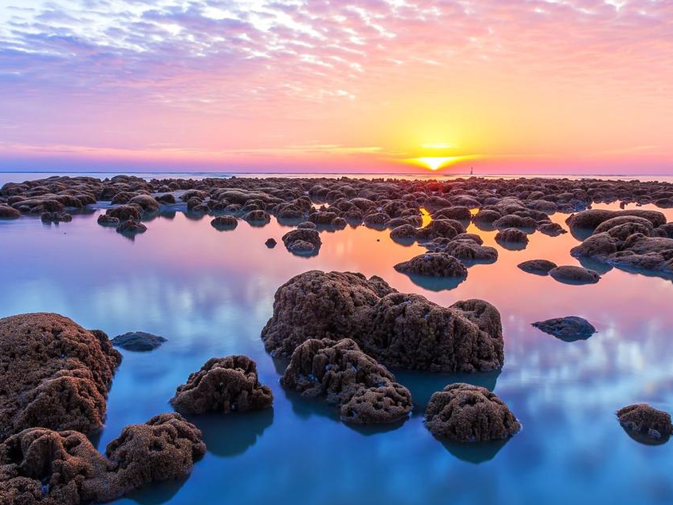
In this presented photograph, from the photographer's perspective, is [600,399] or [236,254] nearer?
[600,399]

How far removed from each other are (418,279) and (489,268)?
2.67 metres

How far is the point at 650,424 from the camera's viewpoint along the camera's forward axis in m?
5.88

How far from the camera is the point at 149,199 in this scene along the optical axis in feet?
110

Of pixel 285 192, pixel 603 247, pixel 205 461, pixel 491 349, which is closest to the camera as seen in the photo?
pixel 205 461

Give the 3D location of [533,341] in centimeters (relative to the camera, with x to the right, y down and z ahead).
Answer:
(337, 151, 884)

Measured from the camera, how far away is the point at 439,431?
564 centimetres

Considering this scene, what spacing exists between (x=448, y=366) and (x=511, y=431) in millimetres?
1650

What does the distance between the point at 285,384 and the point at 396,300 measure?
7.12 feet

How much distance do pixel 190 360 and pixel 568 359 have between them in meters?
5.92

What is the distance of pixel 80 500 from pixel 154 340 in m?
4.25

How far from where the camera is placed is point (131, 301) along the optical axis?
11358mm

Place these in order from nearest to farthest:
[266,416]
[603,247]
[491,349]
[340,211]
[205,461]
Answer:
1. [205,461]
2. [266,416]
3. [491,349]
4. [603,247]
5. [340,211]

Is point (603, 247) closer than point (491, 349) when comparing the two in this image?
No

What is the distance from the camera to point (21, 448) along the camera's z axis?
4.61 metres

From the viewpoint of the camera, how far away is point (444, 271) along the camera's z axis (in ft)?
45.4

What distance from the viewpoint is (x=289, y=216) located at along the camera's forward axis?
29357 millimetres

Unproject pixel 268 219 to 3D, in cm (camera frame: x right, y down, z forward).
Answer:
(-379, -182, 2751)

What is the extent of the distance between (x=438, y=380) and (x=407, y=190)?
152ft

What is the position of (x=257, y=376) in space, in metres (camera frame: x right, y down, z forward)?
(-1.12, 1.75, 7.12)

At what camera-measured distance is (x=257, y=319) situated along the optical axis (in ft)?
33.0

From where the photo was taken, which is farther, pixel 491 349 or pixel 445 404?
pixel 491 349

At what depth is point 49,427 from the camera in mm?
5333
